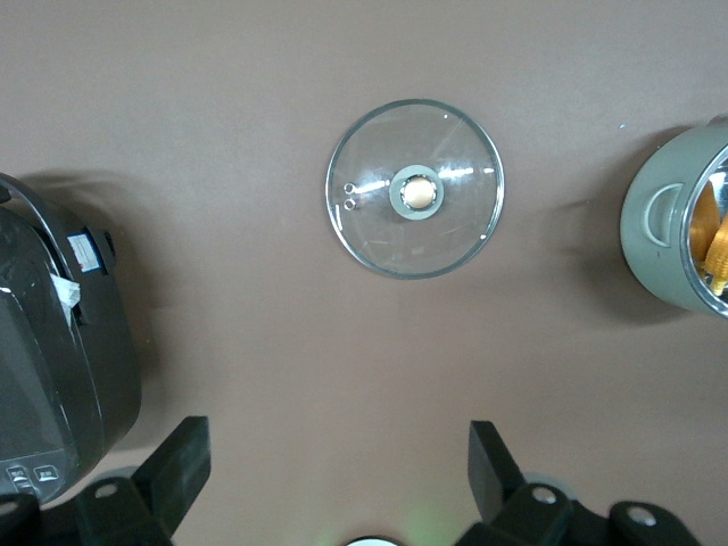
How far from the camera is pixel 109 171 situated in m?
0.594

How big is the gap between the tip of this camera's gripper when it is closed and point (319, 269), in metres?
0.471

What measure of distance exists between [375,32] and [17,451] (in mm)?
644

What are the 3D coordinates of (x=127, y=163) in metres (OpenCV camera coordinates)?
(-0.324, -0.155, 0.593)

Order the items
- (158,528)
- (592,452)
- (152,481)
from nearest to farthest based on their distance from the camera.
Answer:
(158,528), (152,481), (592,452)

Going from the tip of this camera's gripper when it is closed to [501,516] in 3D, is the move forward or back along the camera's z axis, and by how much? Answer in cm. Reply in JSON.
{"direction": "back", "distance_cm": 6.6}

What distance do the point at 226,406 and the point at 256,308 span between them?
16.2cm

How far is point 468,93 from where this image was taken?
1.907 feet

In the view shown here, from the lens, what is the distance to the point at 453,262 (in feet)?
2.052

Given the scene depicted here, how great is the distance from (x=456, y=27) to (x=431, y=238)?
0.900 ft

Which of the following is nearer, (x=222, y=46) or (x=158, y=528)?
(x=158, y=528)

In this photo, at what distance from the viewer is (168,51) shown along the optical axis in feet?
1.857

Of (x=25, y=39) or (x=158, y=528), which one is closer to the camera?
(x=158, y=528)

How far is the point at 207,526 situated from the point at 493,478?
740mm

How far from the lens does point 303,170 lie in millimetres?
598

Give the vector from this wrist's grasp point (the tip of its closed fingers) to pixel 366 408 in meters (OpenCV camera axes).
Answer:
(0.009, 0.137, 0.505)

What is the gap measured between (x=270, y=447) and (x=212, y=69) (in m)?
0.547

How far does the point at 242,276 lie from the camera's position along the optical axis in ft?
2.055

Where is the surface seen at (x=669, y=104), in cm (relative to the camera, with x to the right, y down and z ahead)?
(40.5, -23.3, 58.6)

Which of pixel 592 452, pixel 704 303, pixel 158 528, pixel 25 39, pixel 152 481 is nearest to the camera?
pixel 158 528

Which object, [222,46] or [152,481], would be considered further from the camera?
[222,46]

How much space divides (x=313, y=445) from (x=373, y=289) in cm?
26.4

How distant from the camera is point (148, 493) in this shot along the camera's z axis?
0.369ft

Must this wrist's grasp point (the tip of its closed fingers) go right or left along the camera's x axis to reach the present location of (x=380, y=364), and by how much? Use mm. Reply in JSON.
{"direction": "right", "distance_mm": 29}

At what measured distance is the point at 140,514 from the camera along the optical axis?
0.093 meters

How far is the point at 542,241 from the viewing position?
0.621 metres

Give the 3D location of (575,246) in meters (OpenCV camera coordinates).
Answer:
(0.294, -0.045, 0.623)
